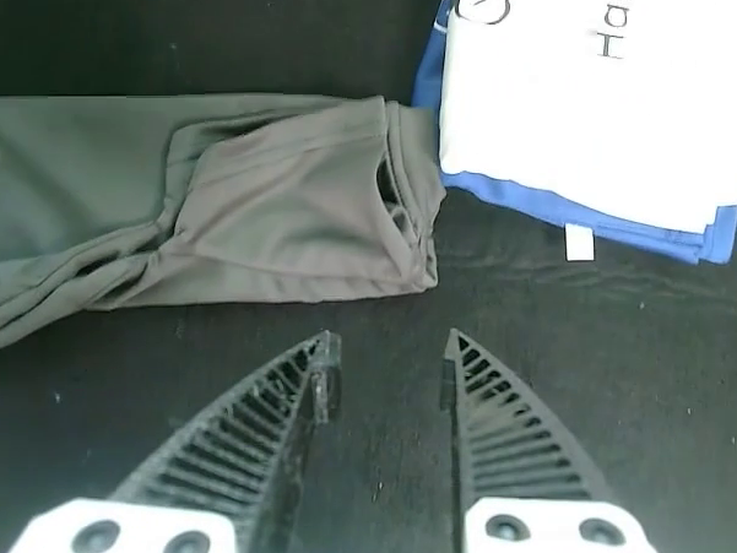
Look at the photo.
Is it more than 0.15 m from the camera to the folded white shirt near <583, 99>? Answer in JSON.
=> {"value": true}
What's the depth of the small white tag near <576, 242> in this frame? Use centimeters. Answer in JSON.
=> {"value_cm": 30.0}
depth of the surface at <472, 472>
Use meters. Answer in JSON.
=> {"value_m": 0.091}
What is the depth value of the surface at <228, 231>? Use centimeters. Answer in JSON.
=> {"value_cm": 28.8}
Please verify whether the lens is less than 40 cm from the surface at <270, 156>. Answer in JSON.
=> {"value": true}
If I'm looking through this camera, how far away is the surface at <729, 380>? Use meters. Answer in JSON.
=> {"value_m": 0.314}
